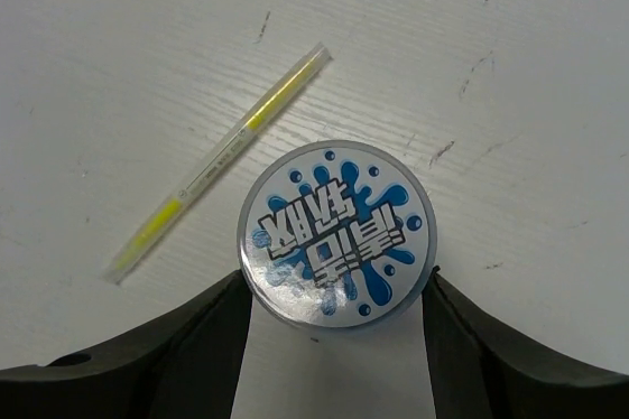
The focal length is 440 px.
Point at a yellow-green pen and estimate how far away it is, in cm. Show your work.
Location: (279, 95)
Edges: (106, 278), (324, 47)
Size in pixels = √((324 − 106)² + (278 − 47)²) = 318 px
Real size ≈ 15.5 cm
Distance = focal length × real size ÷ size in pixels = 440 × 15.5 ÷ 318 = 21.4 cm
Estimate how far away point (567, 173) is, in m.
0.209
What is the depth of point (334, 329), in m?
0.134
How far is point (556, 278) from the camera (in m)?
0.210
